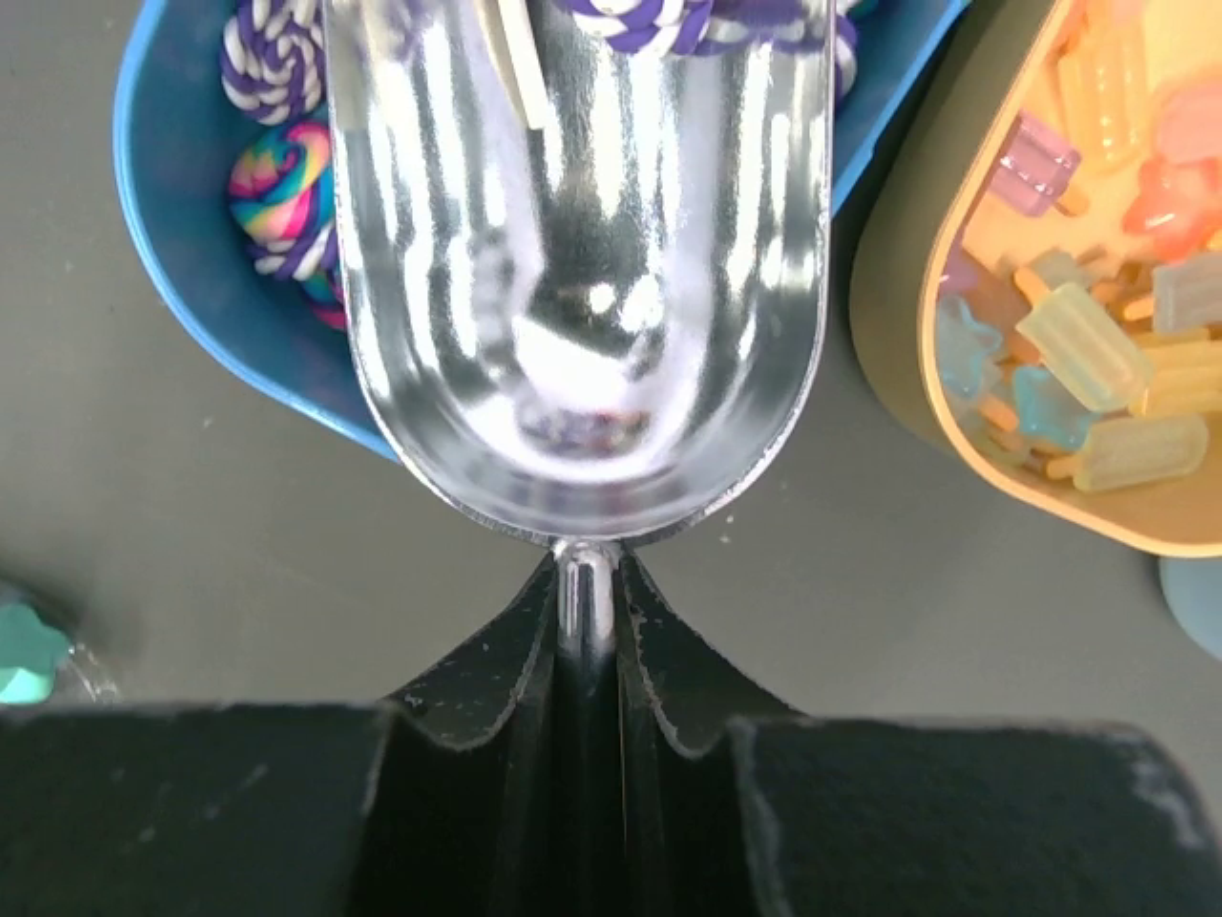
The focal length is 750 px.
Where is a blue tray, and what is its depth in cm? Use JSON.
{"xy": [180, 138], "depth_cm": 11.8}
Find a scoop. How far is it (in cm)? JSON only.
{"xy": [587, 295], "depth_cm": 9.8}
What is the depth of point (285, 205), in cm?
13.1
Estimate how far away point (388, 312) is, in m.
0.10
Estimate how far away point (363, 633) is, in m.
0.18
